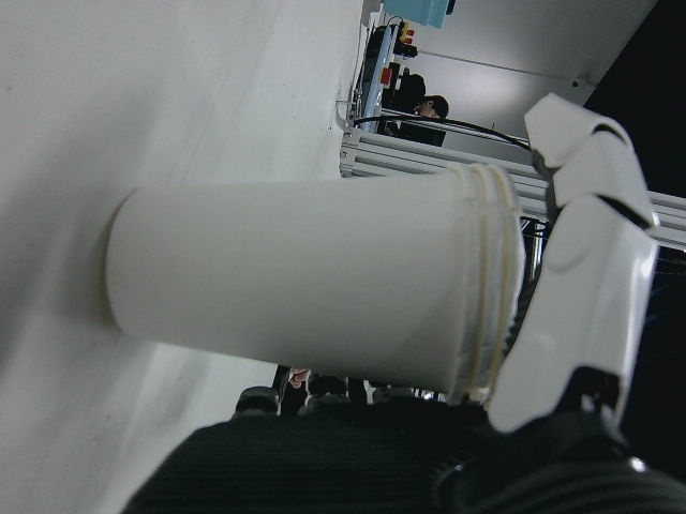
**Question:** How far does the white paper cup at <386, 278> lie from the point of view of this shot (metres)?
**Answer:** 0.129

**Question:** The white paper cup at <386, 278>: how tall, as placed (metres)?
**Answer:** 0.114

